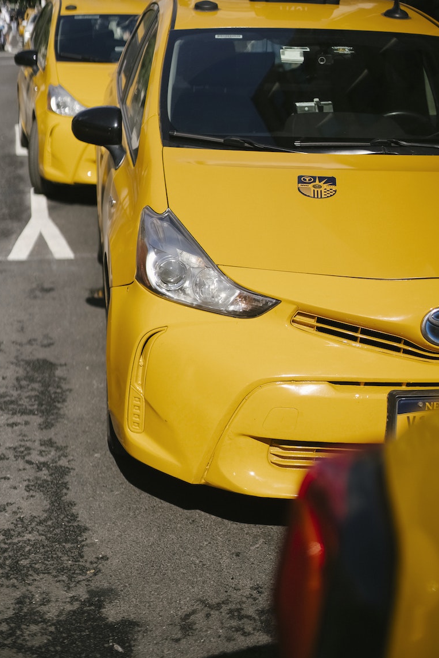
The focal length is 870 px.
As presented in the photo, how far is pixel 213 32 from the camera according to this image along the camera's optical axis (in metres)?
4.05

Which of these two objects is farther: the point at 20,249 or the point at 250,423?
the point at 20,249

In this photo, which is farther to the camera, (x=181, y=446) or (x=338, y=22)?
(x=338, y=22)

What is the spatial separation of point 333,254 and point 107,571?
4.16 ft

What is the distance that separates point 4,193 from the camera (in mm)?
8165

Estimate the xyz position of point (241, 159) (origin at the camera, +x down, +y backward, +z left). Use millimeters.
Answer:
(-673, -3435, -89)

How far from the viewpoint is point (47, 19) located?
339 inches

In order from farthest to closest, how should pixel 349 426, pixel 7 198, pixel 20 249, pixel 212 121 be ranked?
pixel 7 198, pixel 20 249, pixel 212 121, pixel 349 426

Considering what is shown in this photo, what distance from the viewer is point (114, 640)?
2.50m

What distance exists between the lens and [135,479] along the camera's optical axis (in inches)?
133

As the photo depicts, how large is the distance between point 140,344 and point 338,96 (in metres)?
1.78

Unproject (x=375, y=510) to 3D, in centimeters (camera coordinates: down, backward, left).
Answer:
(27, -128, -23)

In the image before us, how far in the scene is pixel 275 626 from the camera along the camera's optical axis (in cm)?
149

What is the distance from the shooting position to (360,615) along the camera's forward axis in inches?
48.1

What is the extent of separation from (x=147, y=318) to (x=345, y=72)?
1.86m

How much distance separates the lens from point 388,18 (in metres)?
4.39

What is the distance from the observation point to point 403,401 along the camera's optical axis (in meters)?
2.67

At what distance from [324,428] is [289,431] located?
0.11 metres

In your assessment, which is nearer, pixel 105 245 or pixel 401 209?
pixel 401 209

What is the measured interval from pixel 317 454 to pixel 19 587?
103cm

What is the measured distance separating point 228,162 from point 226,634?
5.76 ft

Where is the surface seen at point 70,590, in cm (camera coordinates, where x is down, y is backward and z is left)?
(82, -272, 47)

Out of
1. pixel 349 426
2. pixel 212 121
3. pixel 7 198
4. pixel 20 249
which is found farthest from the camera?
pixel 7 198
